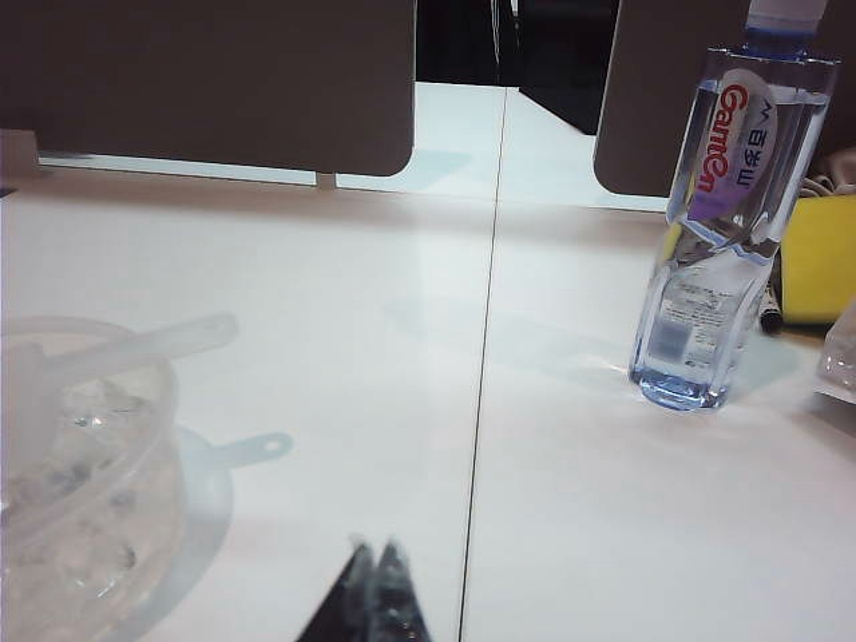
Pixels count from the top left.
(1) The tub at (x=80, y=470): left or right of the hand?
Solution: left
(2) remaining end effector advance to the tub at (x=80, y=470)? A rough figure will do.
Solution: approximately 14 cm
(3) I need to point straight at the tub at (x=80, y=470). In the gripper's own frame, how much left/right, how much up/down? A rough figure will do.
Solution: left by 16 cm / down by 12 cm
